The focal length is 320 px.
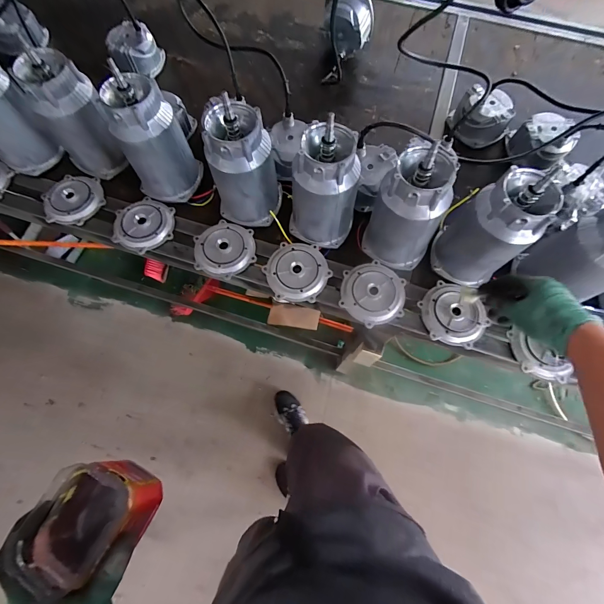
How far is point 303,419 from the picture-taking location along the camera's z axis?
1238 mm

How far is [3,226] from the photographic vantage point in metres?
1.314

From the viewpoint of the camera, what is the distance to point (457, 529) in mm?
1249

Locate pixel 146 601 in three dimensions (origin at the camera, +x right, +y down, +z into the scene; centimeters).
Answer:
(-52.9, 102.1, 108.0)

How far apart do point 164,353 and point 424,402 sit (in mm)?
1179

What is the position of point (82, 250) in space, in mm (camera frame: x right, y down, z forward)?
(-1083, -253, 1563)

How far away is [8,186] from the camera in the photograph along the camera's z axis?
74.1 cm

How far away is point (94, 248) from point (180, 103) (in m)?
1.135

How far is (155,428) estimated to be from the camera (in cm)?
135.5

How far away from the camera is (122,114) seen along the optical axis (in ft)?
1.769

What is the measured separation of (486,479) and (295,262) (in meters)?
1.263

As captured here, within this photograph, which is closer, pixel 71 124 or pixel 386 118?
pixel 71 124

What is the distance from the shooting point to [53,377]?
1.389 metres

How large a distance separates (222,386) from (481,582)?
1239 mm

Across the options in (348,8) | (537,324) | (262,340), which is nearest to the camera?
(537,324)

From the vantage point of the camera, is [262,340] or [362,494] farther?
[262,340]

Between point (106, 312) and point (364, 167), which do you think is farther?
point (106, 312)

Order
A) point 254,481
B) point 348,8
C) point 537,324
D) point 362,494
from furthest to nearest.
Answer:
point 254,481 > point 348,8 > point 362,494 > point 537,324

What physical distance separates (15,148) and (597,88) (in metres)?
1.476

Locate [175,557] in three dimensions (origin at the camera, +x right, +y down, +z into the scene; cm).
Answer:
(-45.4, 91.9, 113.7)

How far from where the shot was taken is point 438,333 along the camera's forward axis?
613 millimetres

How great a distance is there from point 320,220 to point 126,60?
2.305 ft

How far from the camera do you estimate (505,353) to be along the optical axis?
62.3 centimetres
